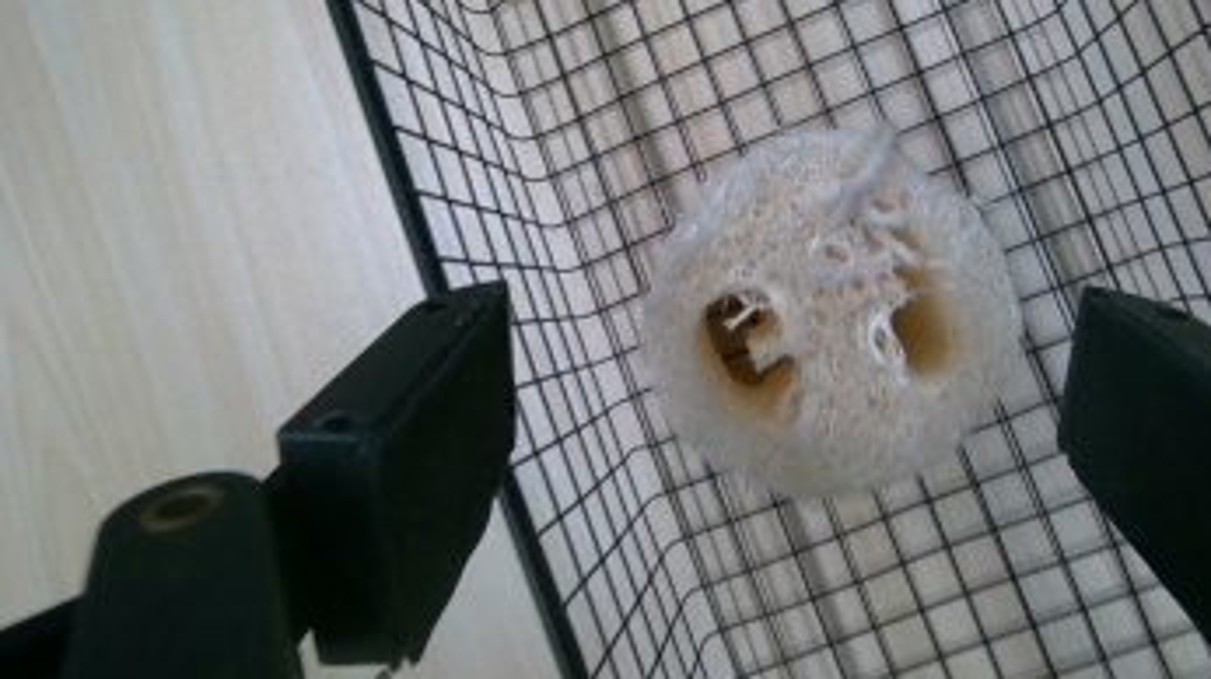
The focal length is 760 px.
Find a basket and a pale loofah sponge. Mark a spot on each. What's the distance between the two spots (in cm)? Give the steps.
Basket: pixel (614, 12), depth ~ 21.4 cm
Pale loofah sponge: pixel (831, 316), depth ~ 12.4 cm
Offset across the image ~ 9.3 cm
Depth offset = 21.4 - 12.4 = 9.0 cm
Total distance = sqrt(offset across the image**2 + depth offset**2) = sqrt(9.3**2 + 9.0**2) = 12.9 cm
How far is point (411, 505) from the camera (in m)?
0.069
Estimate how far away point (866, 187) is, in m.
0.117
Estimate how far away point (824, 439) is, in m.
0.127
